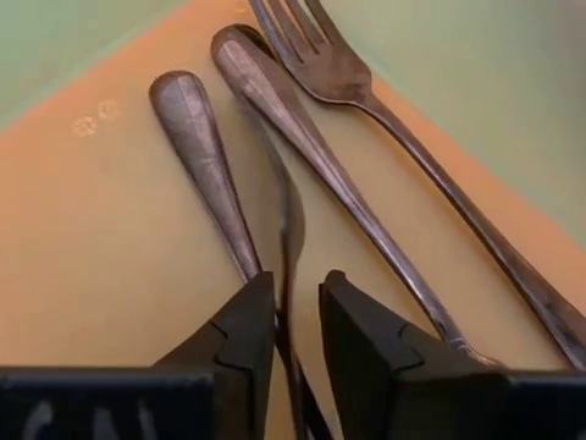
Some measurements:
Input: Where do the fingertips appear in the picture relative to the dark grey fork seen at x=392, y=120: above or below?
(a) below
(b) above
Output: a
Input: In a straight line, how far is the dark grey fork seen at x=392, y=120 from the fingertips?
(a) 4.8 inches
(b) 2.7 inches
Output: b
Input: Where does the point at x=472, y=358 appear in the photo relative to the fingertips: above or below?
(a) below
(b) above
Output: a
